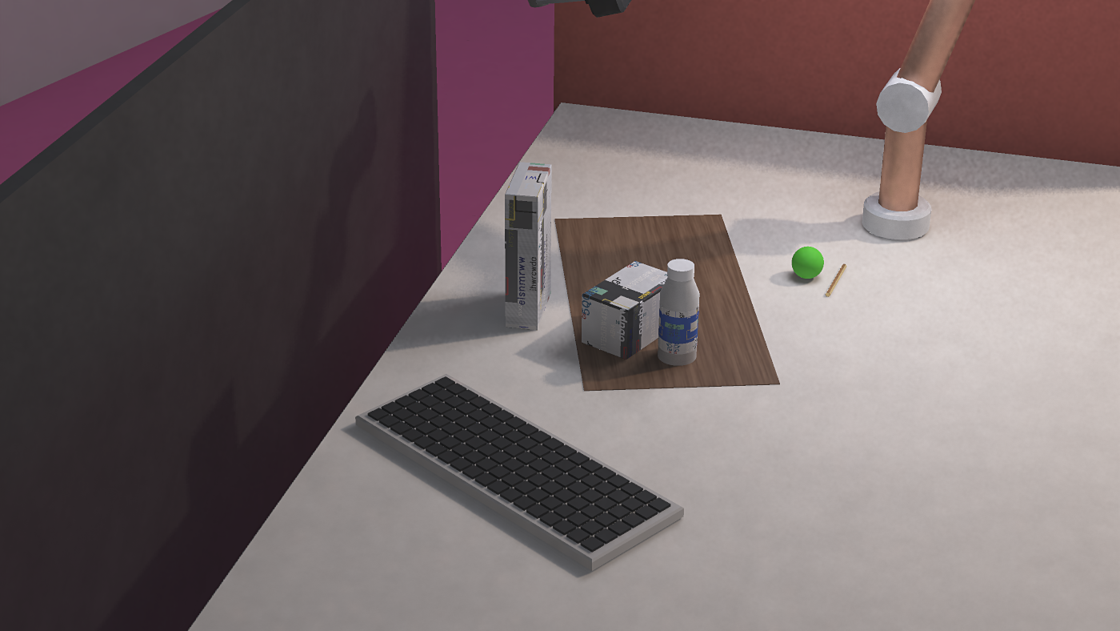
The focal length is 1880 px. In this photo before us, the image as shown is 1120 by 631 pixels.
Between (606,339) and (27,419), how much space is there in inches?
26.45

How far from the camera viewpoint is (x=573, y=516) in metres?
1.847

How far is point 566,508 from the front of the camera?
1.860 meters

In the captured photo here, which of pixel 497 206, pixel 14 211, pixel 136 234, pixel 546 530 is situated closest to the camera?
pixel 14 211

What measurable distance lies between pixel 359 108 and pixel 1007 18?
89.3cm

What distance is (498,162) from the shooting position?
14.065ft

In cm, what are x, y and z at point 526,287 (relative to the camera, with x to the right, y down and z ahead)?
(-3.9, -3.2, 217.8)

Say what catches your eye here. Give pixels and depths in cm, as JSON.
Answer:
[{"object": "ball", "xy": [807, 262], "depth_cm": 229.8}, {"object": "box", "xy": [528, 245], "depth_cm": 215.1}]

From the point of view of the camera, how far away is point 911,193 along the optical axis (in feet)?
7.880

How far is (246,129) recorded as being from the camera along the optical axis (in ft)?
7.193

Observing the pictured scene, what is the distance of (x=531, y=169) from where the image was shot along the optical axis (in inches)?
85.96

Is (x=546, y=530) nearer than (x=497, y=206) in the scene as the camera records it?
Yes

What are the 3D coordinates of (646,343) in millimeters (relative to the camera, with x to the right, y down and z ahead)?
(99, 33, 2168)

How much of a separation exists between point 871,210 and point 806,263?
6.77 inches

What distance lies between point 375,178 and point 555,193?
285 mm

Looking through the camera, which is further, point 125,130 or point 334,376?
point 334,376

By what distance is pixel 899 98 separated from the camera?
2328 mm

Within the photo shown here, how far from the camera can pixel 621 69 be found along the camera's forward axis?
2.754 meters
